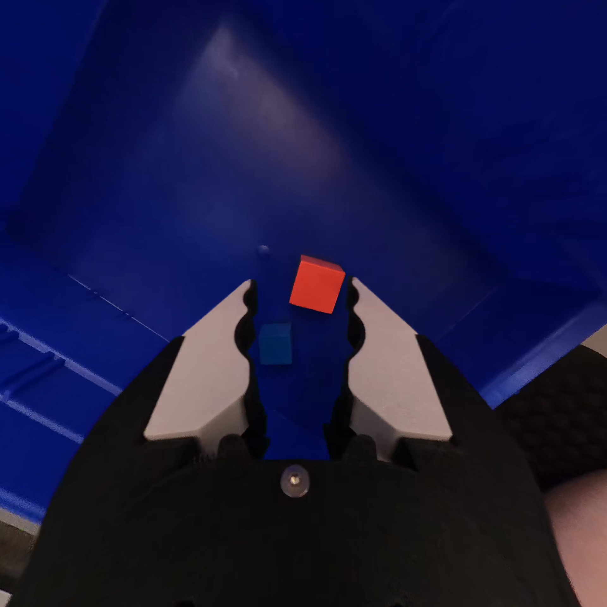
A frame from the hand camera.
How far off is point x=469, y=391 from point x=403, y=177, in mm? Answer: Straight line: 124 mm.
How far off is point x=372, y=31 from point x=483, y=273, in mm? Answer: Straight line: 140 mm.
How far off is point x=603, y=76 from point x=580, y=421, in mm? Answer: Straight line: 221 mm.
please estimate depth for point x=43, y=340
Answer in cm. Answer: Estimated at 12.7 cm.
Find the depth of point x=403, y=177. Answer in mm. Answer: About 147 mm from the camera.
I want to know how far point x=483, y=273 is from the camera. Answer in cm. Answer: 16.4 cm, roughly.
